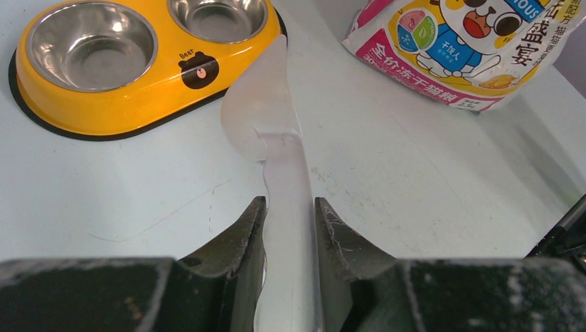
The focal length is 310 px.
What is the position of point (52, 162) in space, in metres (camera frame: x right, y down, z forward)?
(-0.278, -0.004, 0.353)

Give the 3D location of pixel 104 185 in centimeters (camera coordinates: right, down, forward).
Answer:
(-21.9, 2.3, 35.6)

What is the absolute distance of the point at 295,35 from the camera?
1.673 feet

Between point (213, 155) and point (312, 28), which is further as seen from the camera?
point (312, 28)

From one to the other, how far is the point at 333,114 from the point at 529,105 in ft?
1.334

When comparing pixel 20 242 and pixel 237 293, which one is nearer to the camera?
pixel 237 293

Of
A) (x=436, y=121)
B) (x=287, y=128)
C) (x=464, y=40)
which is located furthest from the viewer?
(x=436, y=121)

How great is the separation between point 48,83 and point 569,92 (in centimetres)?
88.9

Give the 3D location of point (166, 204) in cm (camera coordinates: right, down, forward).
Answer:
(-15.0, 4.6, 36.3)

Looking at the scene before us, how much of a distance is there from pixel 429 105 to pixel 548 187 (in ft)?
0.794

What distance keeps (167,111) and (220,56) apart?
10.0 cm

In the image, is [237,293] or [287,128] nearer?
[237,293]

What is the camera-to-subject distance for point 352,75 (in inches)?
19.80

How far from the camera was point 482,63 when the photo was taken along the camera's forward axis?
0.382 metres

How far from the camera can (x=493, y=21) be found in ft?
1.119

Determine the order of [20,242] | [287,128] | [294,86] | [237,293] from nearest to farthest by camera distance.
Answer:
[237,293] → [287,128] → [20,242] → [294,86]

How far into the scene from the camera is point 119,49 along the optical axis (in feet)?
1.363

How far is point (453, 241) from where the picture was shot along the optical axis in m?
0.426

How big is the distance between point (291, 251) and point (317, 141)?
0.328 m

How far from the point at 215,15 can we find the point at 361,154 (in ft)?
1.029

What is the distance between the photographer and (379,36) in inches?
17.58

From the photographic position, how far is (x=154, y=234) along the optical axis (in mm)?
347

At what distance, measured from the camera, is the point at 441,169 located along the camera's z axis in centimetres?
47.0
